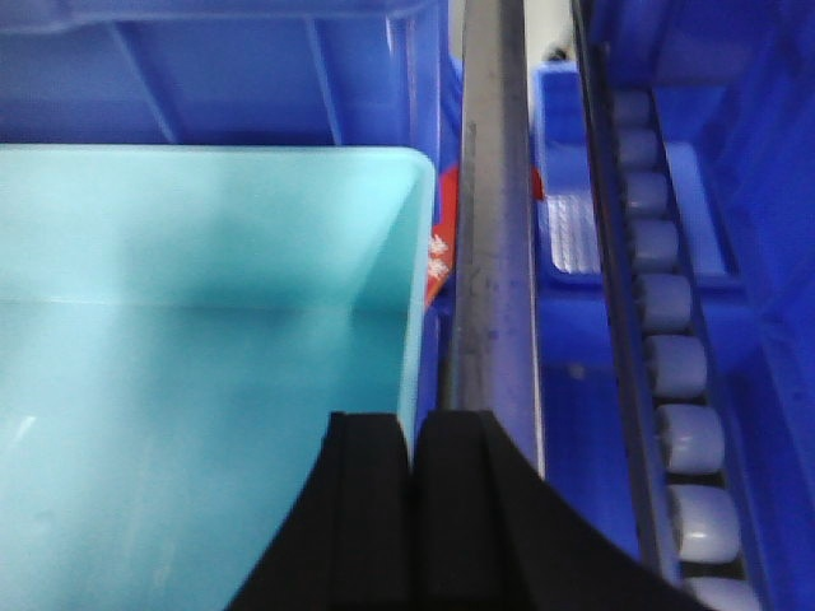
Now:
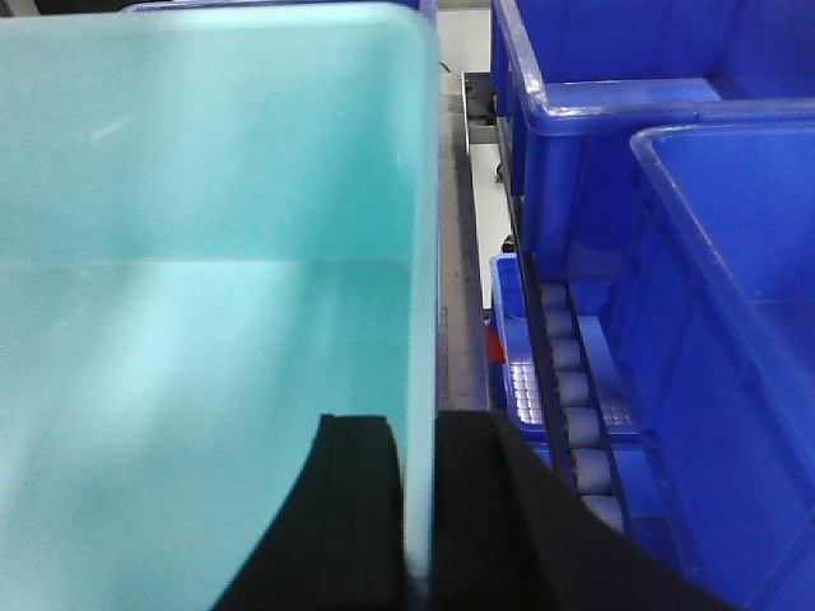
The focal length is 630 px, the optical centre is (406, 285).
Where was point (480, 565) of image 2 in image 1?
on the gripper
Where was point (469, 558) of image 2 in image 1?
on the gripper
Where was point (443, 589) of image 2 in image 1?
on the gripper
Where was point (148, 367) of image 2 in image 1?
out of view
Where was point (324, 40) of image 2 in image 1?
out of view
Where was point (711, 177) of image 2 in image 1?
out of view
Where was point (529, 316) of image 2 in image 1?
[593, 140]
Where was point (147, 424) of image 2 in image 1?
out of view
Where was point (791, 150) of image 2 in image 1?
out of view
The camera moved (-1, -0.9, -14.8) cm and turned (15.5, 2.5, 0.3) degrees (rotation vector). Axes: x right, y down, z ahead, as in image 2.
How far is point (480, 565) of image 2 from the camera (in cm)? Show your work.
In image 1: it moves with the camera, so can't triangulate
Depth by eye ≈ 8.1 cm
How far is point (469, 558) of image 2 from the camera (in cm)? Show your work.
In image 1: it moves with the camera, so can't triangulate
Depth by eye ≈ 8.2 cm
